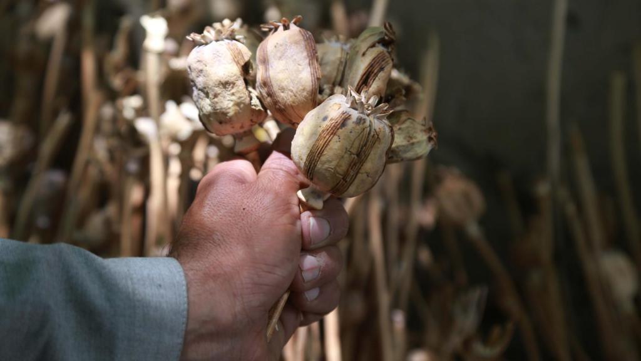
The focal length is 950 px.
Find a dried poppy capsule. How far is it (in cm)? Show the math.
Position in the image: (223, 82)
Endpoints: (210, 27), (238, 149)
Span in pixels = sqrt((238 - 210)^2 + (149 - 27)^2) = 125 px
True span ≈ 6.6 cm
Distance from the camera = focal length * true span / span in pixels = 950 * 6.6 / 125 = 50.2 cm
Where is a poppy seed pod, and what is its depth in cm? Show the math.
Position in the image: (343, 145)
Endpoints: (308, 202), (374, 96)
Span in pixels = sqrt((374 - 308)^2 + (202 - 96)^2) = 125 px
True span ≈ 6.2 cm
Distance from the camera = focal length * true span / span in pixels = 950 * 6.2 / 125 = 47.1 cm
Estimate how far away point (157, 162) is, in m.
0.691
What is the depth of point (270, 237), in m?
0.510
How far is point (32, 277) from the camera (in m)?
0.470
